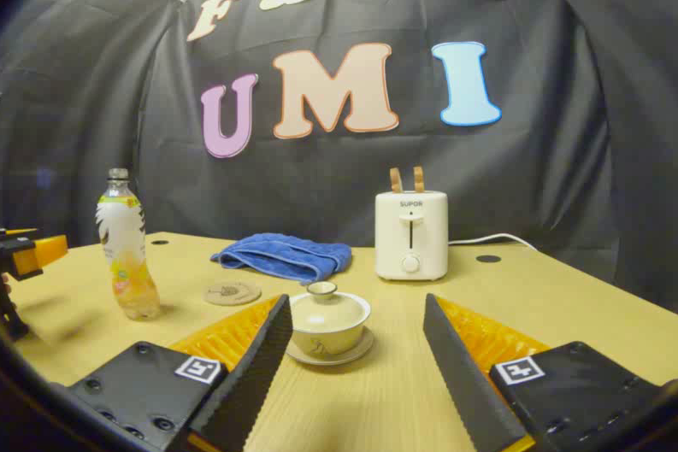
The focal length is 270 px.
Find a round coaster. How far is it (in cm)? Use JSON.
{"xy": [230, 292], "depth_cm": 38.6}
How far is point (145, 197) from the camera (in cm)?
92.7
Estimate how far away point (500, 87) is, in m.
0.712
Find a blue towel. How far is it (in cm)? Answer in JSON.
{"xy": [302, 261], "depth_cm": 50.6}
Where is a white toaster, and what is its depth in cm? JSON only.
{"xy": [412, 211], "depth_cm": 47.2}
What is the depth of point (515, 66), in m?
0.700
